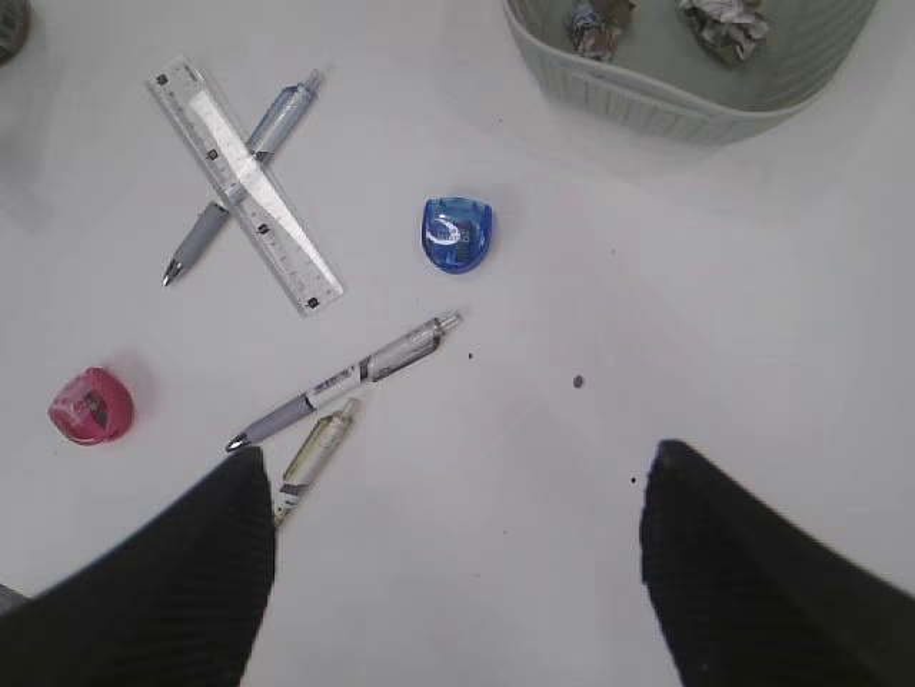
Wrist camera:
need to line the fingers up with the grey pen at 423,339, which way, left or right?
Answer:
Left
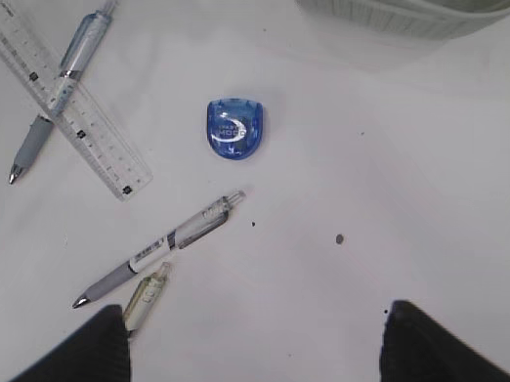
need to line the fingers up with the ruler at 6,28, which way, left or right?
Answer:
Left
